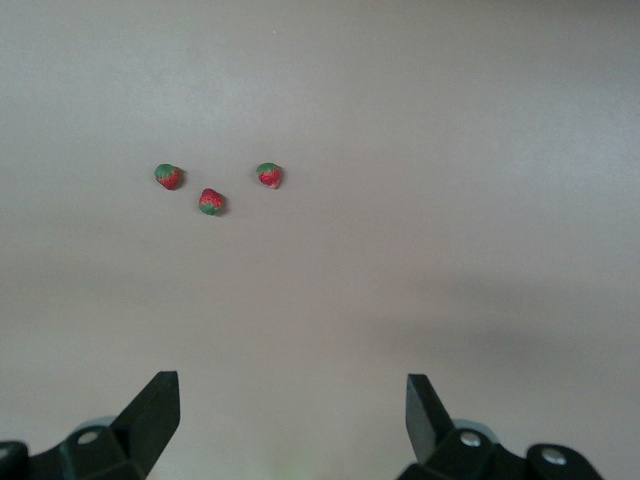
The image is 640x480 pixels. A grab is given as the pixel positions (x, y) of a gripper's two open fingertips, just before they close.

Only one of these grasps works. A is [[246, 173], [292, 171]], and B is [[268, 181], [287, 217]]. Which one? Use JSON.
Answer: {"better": "A", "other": "finger_hits_object"}

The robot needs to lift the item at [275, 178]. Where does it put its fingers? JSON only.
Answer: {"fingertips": [[255, 182], [286, 165]]}

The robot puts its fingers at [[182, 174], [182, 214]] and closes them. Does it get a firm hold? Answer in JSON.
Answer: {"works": false, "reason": "finger_hits_object"}

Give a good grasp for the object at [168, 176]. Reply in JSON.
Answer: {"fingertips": [[167, 157], [172, 196]]}

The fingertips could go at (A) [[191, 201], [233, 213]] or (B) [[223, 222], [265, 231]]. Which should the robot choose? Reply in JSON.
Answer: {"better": "A", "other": "misses"}

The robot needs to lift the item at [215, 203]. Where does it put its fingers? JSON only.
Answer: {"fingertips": [[196, 198], [230, 203]]}

